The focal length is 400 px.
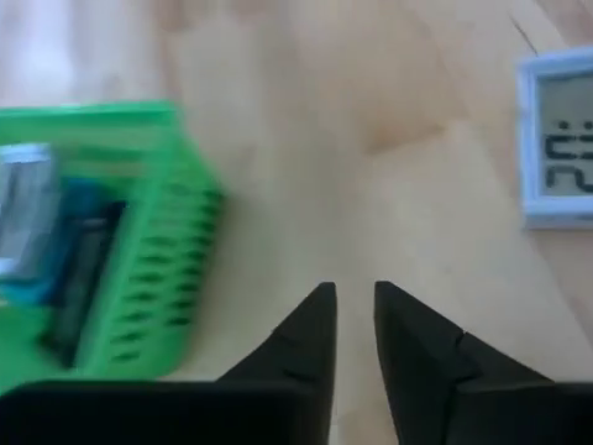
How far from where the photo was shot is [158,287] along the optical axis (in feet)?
0.504

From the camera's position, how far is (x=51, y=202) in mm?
185

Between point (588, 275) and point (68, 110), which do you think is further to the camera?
point (68, 110)

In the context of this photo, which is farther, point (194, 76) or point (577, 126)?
point (194, 76)

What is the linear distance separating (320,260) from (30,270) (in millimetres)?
123

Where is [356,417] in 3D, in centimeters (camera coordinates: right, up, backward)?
(2.1, -6.8, -13.7)

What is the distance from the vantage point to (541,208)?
12.3cm

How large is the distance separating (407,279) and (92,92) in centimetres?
24.2

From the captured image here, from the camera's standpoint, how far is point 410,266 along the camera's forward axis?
0.146m

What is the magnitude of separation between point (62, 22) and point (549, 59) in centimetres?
34.4

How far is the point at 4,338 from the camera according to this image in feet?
0.641

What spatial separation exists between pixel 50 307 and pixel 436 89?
7.60 inches

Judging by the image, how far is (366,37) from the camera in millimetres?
191

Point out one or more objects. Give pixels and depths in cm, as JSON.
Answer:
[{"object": "clock", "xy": [581, 136], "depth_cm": 12.5}]

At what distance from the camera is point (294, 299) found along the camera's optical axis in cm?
16.1

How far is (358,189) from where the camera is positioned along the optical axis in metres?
0.166

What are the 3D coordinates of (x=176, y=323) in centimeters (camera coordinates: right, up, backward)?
(-5.0, -4.2, -16.9)

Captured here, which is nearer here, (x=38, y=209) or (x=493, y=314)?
(x=493, y=314)
